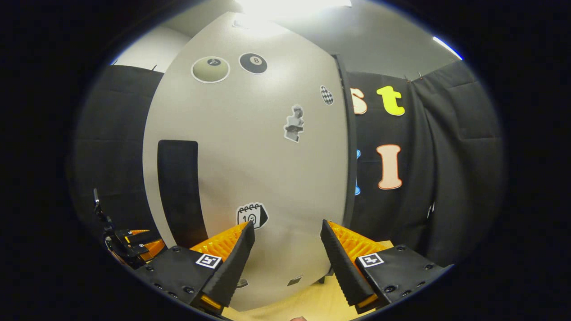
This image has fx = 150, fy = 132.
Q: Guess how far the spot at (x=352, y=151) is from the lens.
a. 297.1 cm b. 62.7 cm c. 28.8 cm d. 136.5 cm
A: c.
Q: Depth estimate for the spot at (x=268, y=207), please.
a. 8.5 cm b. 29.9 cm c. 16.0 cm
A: c.
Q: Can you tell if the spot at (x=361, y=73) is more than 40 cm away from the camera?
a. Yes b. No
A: a.
